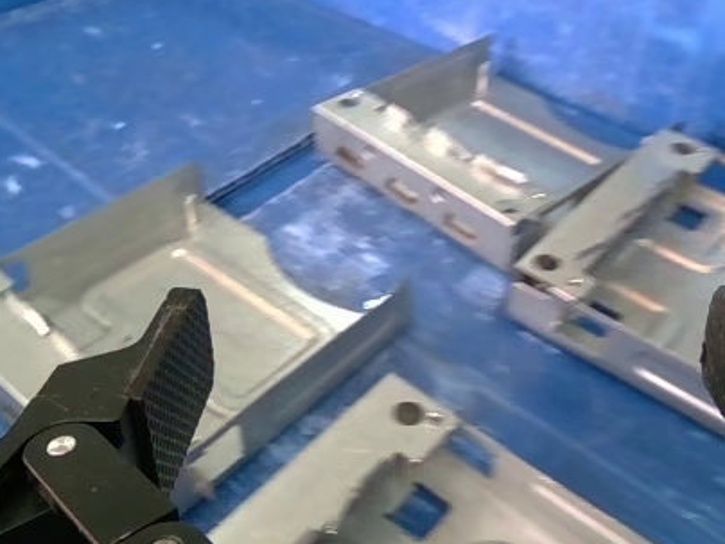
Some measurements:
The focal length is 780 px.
Q1. Give me the depth of the point at <424, 180>. Use mm.
A1. 296 mm

Q2. The point at <356, 478> vs the point at <237, 115>, which is nearer the lens?
A2. The point at <356, 478>

Q3. Work out how far the point at <539, 507> is from the camera's viewpoint. Use mm.
A3. 209 mm

